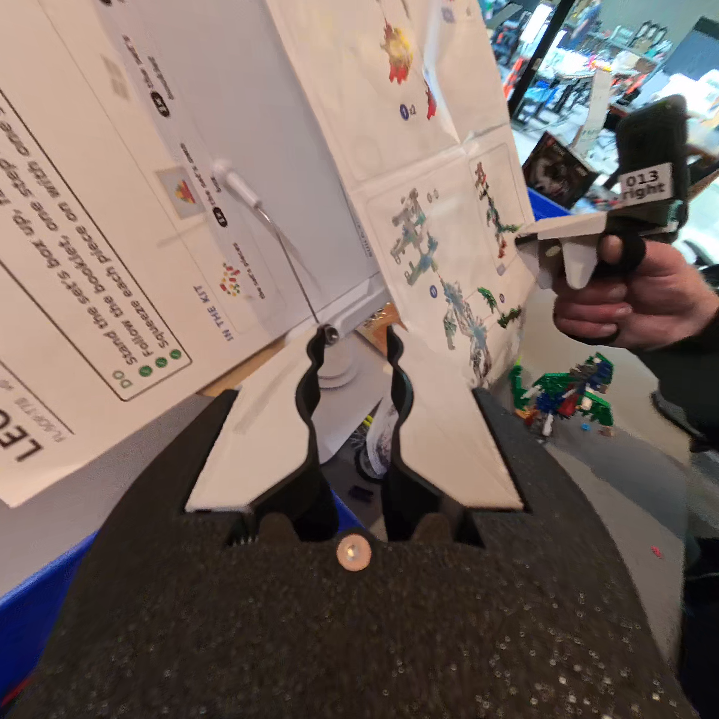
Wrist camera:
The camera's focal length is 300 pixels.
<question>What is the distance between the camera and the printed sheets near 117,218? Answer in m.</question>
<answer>Around 0.116 m.</answer>
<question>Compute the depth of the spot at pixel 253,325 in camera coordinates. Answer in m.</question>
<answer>Estimated at 0.155 m.</answer>
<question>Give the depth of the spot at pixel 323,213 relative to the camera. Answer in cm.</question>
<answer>Roughly 18.3 cm.</answer>
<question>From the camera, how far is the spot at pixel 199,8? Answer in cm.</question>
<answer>Roughly 13.0 cm.</answer>
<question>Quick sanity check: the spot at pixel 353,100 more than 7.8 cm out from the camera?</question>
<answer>yes</answer>
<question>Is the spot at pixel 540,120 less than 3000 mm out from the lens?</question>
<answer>no</answer>
